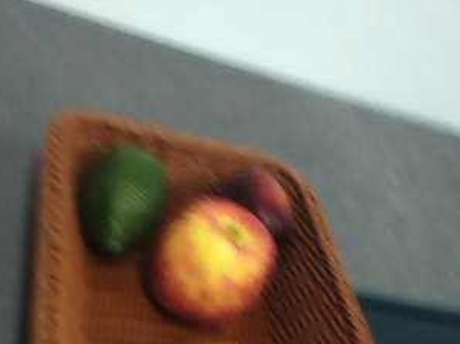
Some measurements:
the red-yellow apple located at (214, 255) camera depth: 39.1 centimeters
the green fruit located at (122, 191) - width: 5.2 centimeters
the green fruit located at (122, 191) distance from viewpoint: 42.3 centimeters
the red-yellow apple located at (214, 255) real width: 6.8 centimeters
